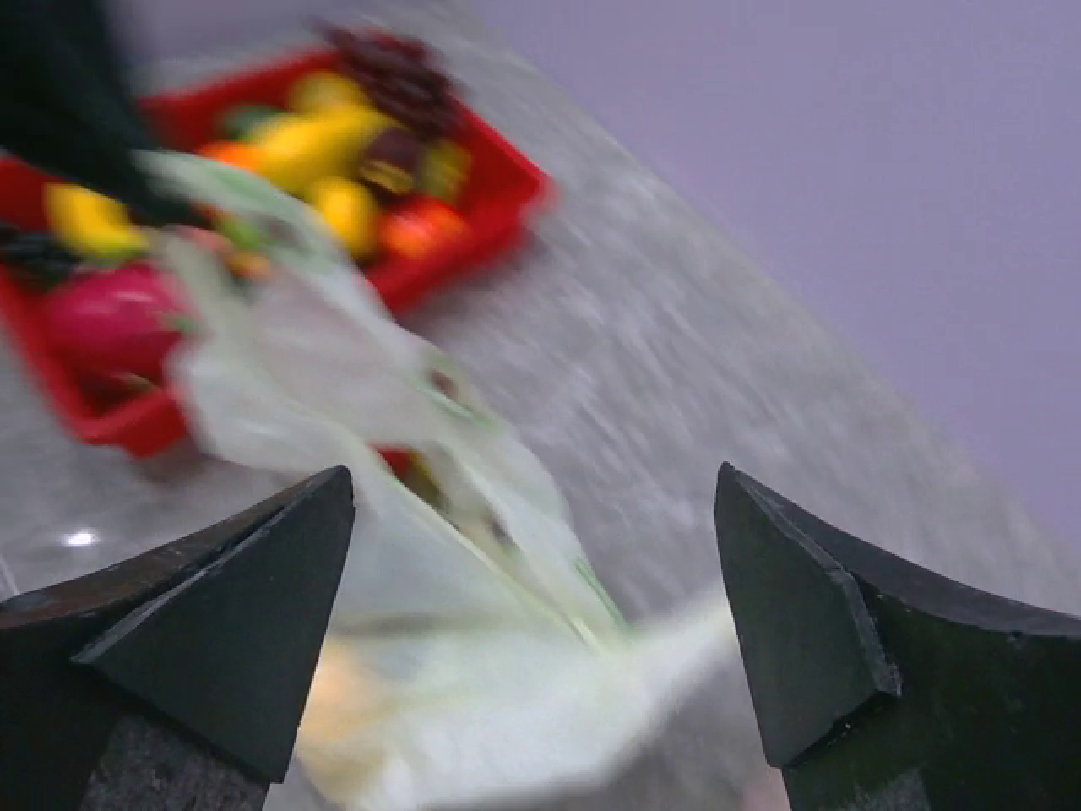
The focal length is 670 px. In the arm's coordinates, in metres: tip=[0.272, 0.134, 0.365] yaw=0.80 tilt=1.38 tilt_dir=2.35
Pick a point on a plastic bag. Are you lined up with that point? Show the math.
Plastic bag: pixel (485, 676)
Where the gripper would land, going straight down: (491, 656)
Offset right in the picture ≈ -0.003 m
Offset up in the picture ≈ -0.010 m
Picture right, in the arm's axes = (cos(yaw), sin(yaw)) = (cos(0.80), sin(0.80)) = (0.697, 0.717)
Picture up, in the arm's axes = (-sin(yaw), cos(yaw)) = (-0.717, 0.697)
Move = offset right · picture right + offset up · picture up = -0.003 · (0.697, 0.717) + (-0.010) · (-0.717, 0.697) = (0.005, -0.009) m
New position = tip + move = (0.272, 0.134) + (0.005, -0.009) = (0.277, 0.125) m
Length of the move = √(0.005² + (-0.009)²) = 0.010 m
Lined up (within 0.02 m)? 0.010 < 0.02, so yes
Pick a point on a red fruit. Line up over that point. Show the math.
Red fruit: pixel (114, 325)
Where the gripper would land, going straight down: (491, 656)
Offset right in the picture ≈ -0.275 m
Offset up in the picture ≈ 0.213 m
Picture right, in the arm's axes = (cos(yaw), sin(yaw)) = (cos(0.80), sin(0.80)) = (0.697, 0.717)
Picture up, in the arm's axes = (-sin(yaw), cos(yaw)) = (-0.717, 0.697)
Move = offset right · picture right + offset up · picture up = -0.275 · (0.697, 0.717) + 0.213 · (-0.717, 0.697) = (-0.344, -0.049) m
New position = tip + move = (0.272, 0.134) + (-0.344, -0.049) = (-0.072, 0.085) m
Length of the move = √((-0.344)² + (-0.049)²) = 0.347 m
Lined up to begin with (within 0.02 m)? 0.347 ≥ 0.02, so no
